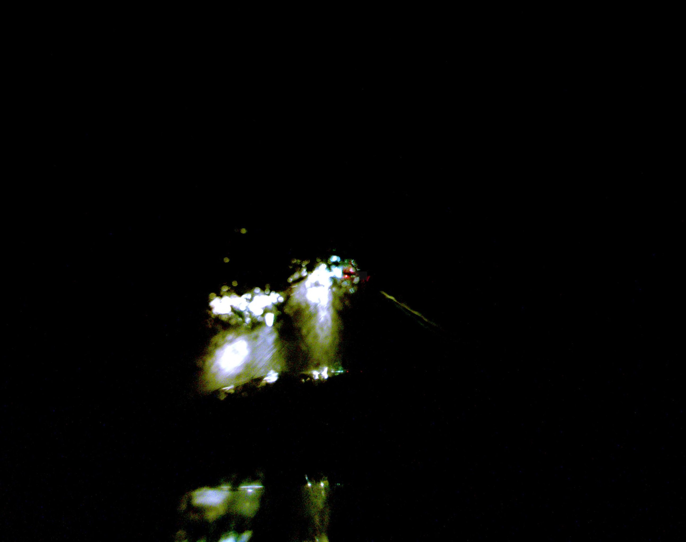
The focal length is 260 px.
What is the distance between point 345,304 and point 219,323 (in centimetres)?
525

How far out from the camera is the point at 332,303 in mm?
12214

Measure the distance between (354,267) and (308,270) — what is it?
15.5 m

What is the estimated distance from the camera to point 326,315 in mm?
9035

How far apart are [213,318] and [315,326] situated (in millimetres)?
4082

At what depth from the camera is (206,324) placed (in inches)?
310

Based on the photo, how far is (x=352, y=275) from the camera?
88.9ft

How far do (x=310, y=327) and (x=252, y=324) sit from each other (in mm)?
2944

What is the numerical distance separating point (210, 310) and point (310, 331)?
602 centimetres

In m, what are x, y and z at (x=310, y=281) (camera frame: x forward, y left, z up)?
(29.94, 4.31, -1.37)

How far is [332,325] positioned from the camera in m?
7.31

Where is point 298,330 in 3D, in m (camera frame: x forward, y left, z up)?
(6.64, 1.29, -1.57)

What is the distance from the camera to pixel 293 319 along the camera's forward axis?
8.29 meters

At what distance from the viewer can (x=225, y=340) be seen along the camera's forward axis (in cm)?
589

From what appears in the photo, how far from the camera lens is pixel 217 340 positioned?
5.84 m

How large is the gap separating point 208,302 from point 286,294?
4.47 meters

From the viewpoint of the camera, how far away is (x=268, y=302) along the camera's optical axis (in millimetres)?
9164

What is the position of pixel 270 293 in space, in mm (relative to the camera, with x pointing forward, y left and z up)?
(9186, 2758, -845)
